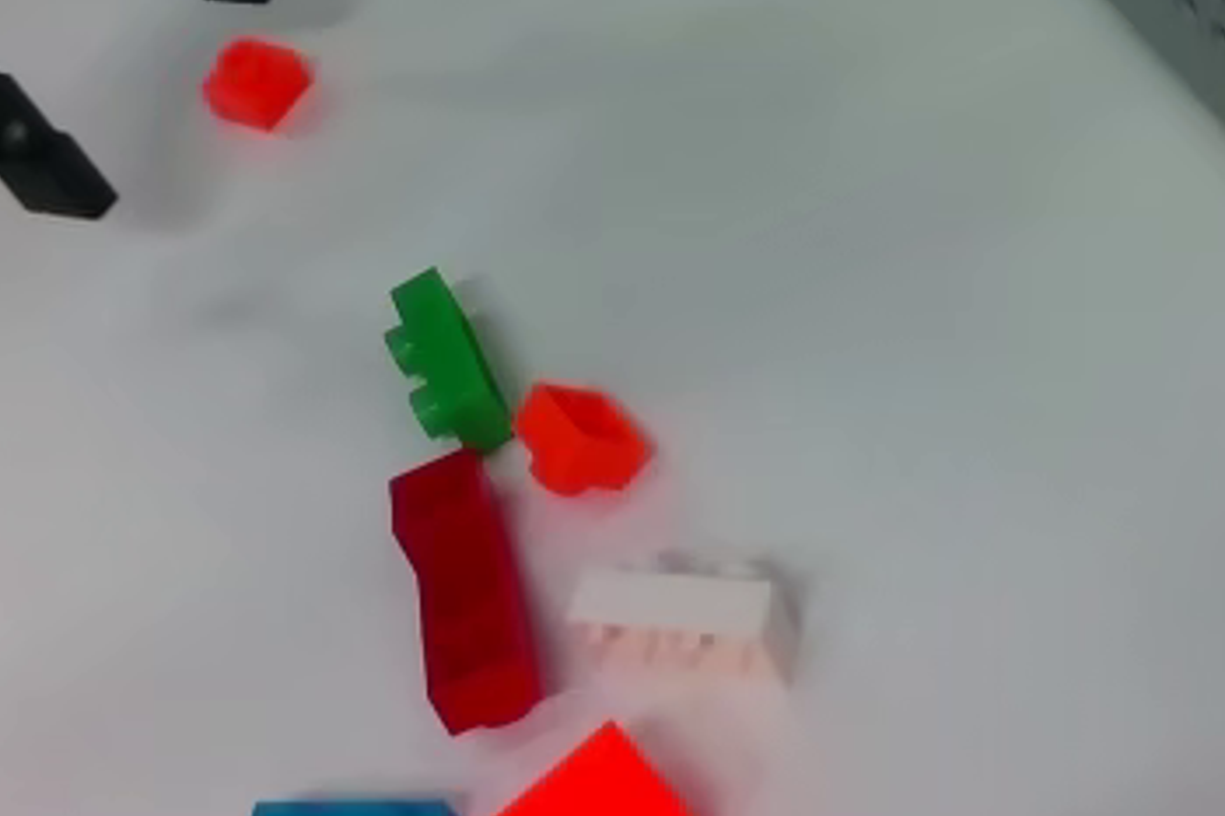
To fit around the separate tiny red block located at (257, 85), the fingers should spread 1.9 centimetres.
